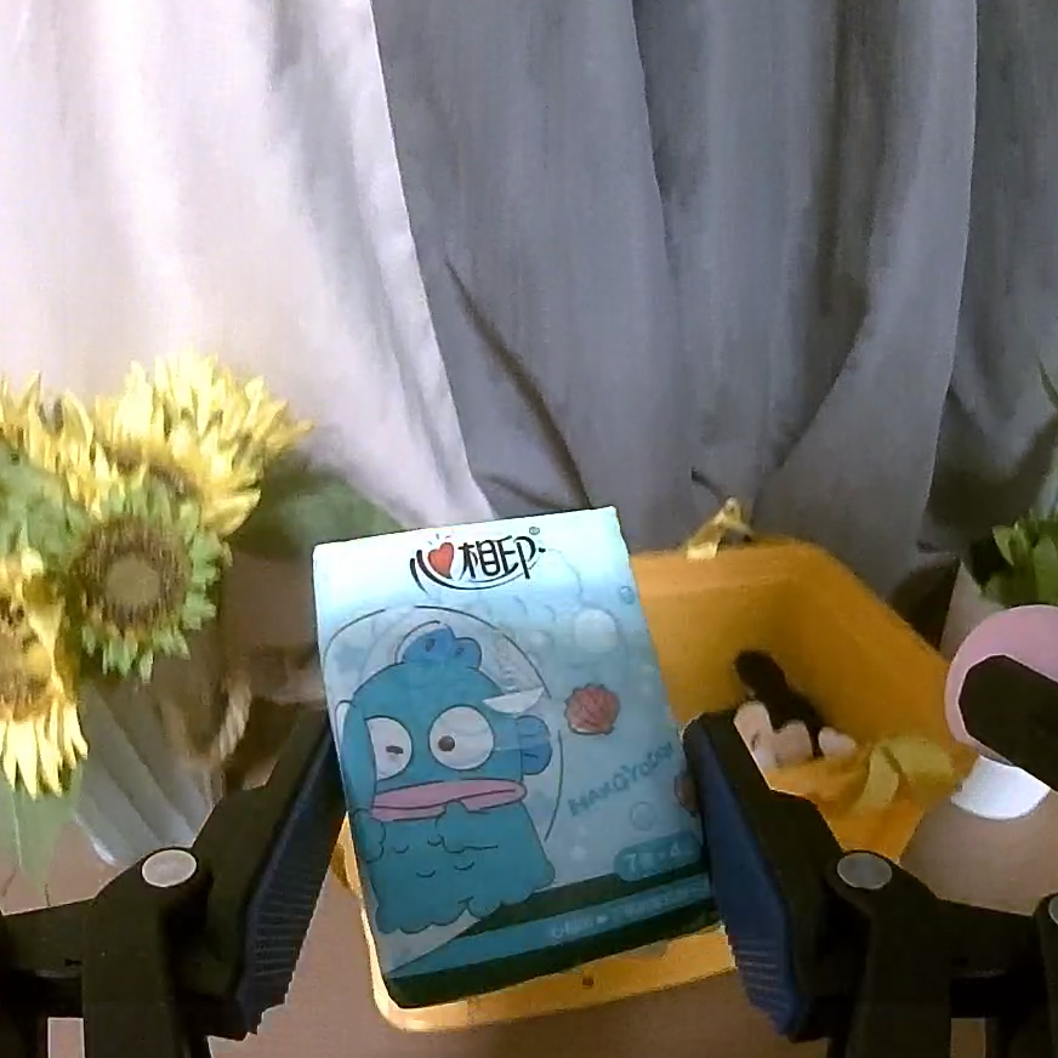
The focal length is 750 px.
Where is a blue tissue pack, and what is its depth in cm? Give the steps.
Pixel: (507, 757)
Endpoints: (341, 780), (672, 720)
Apparent size = √((672 − 341)² + (780 − 720)²) = 336 px
Physical size ≈ 4.8 cm
Depth = focal length × physical size ÷ apparent size = 750 × 4.8 ÷ 336 = 10.7 cm
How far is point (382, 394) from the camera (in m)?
0.414
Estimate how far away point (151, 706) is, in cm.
30.4
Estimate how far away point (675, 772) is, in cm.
10.1
